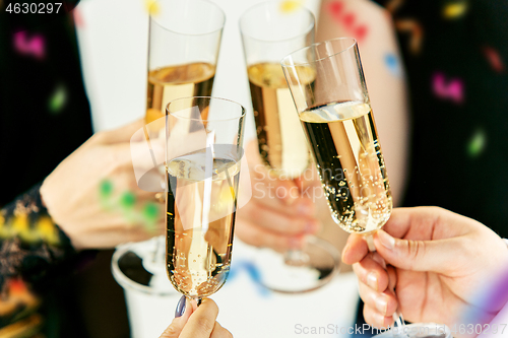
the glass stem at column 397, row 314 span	0.060 meters.
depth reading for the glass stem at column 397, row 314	0.350 meters.
